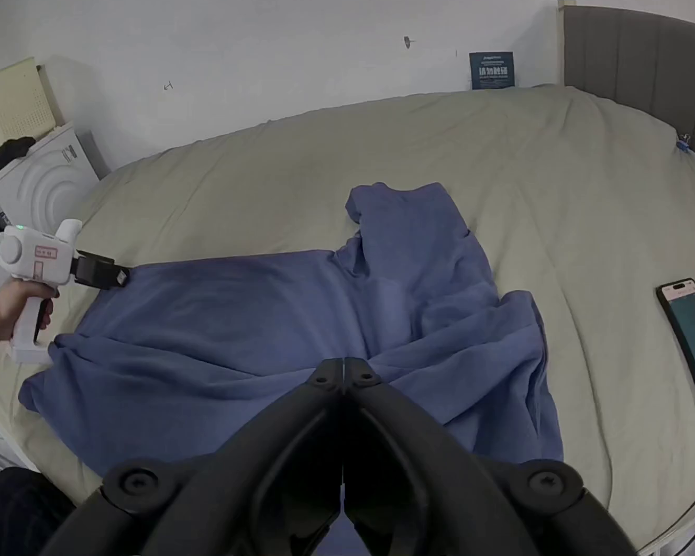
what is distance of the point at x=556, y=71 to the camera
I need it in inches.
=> 30.2
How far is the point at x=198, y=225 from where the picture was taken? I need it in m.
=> 0.489
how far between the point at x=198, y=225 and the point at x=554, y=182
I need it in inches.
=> 23.7
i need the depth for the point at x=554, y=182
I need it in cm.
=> 36.3
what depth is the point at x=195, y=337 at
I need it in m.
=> 0.296
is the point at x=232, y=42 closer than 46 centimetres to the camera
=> no
